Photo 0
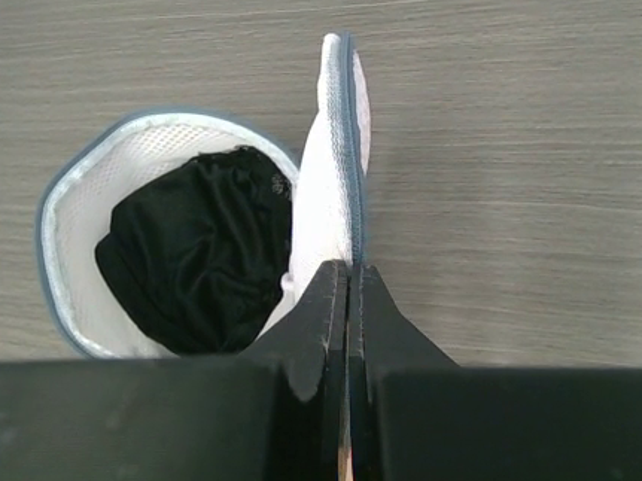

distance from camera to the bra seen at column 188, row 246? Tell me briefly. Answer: Looks like 0.40 meters.
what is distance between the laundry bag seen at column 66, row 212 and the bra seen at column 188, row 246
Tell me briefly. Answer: Estimated: 0.08 meters.
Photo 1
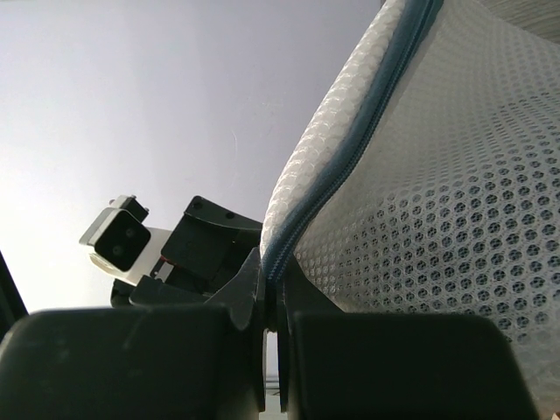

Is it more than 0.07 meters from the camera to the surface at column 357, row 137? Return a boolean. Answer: true
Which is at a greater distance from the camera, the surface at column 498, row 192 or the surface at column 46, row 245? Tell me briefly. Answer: The surface at column 46, row 245, I'd say.
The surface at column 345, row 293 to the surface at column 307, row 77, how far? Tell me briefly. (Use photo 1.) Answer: ~0.63 meters
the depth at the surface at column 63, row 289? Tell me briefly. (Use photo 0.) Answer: Maybe 0.35 meters.
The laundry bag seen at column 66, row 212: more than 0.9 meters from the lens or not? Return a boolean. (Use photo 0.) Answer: false
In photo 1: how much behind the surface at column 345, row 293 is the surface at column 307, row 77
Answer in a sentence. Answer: It's 0.56 meters deeper.
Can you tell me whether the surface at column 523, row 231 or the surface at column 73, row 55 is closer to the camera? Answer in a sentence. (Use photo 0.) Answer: The surface at column 523, row 231 is closer.
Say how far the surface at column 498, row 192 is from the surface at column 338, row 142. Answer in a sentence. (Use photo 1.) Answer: I'd say 0.05 meters.
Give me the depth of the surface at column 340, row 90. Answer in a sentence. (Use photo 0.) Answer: It's about 0.16 meters away.
